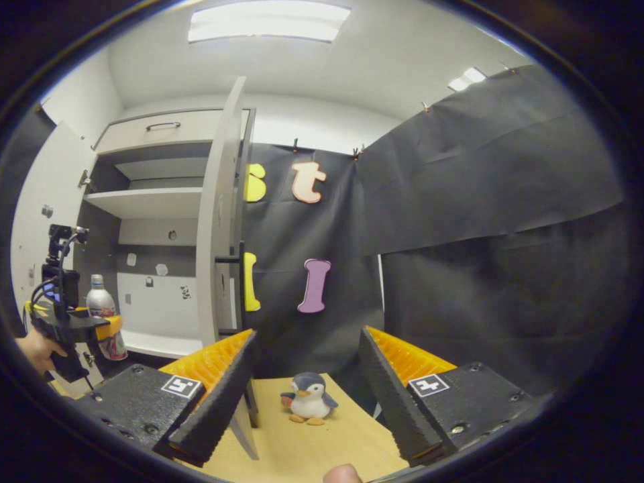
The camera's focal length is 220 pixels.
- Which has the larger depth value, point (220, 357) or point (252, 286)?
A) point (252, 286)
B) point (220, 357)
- A
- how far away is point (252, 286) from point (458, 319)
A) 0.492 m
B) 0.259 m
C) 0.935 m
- C
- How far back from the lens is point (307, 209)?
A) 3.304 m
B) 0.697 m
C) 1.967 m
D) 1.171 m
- D
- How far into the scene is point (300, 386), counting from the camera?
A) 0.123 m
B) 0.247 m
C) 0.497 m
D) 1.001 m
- C
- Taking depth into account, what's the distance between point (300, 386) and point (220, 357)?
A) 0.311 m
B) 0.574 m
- B
